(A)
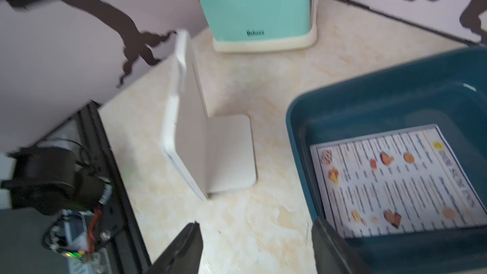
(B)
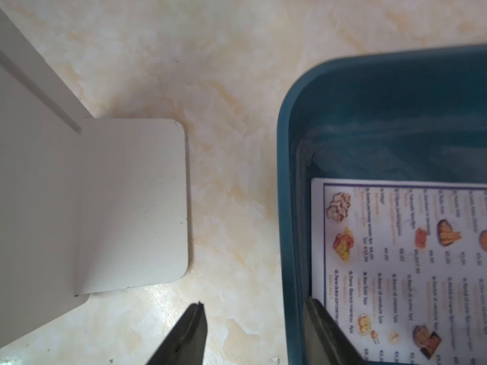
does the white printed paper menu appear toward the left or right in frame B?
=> right
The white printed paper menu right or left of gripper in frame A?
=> right
